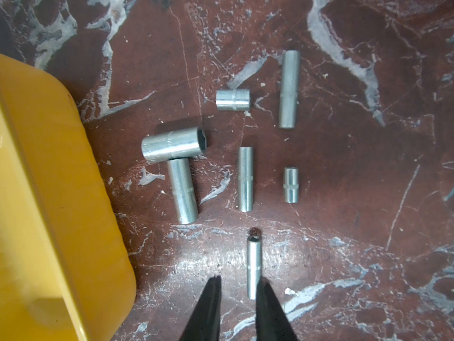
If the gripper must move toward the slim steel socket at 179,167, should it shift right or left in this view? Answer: left
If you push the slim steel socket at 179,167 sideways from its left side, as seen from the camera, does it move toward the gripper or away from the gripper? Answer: toward the gripper
